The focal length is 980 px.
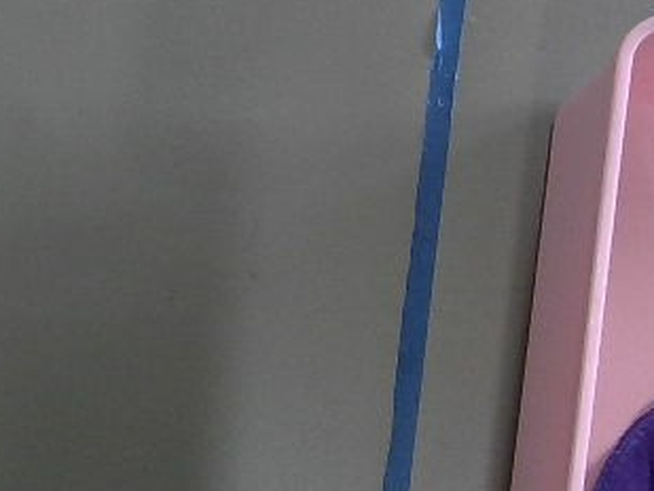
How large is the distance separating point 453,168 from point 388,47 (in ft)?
0.172

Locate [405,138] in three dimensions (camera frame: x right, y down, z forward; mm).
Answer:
(30, -41, 372)

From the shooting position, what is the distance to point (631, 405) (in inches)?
14.78

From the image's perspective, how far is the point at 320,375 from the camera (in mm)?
375

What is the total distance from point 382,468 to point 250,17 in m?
0.177

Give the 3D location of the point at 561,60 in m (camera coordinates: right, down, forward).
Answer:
(0.089, -0.071, 0.373)

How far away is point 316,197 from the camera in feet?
1.220

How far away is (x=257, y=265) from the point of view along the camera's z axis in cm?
37.2

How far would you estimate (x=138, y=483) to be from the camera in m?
0.375

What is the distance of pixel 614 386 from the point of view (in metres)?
0.375

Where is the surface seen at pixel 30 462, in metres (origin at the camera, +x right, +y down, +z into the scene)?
(-0.112, 0.082, 0.374)

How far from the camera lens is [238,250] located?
372 millimetres

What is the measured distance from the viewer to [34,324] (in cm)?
37.1

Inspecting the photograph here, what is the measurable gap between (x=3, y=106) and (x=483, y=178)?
0.186 metres

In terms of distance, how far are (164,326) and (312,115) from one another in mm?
98

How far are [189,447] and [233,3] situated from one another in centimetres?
17.0

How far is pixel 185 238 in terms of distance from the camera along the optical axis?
37.1 centimetres

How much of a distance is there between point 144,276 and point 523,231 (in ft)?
0.473
